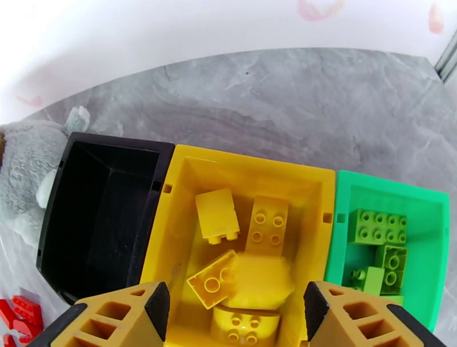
am I lined up on the yellow bin at x=251, y=162 to within 3 centimeters
A. No
B. Yes
B
Need to align with the black bin at x=114, y=147: what's my horizontal and vertical correction?
A. 10.4 centimeters to the right, 2.1 centimeters down
B. 10.4 centimeters to the right, 2.1 centimeters up
C. 10.4 centimeters to the left, 2.1 centimeters up
D. 10.4 centimeters to the left, 2.1 centimeters down
C
How far is it, along the gripper's heading, from the fingertips to the blurred yellow brick at x=259, y=279?
A. 25.3 centimeters
B. 52.1 centimeters
C. 12.3 centimeters
D. 6.0 centimeters
D
What about the green bin at x=394, y=183, within 8.7 centimeters of the jaw tips?
A. No
B. Yes
A
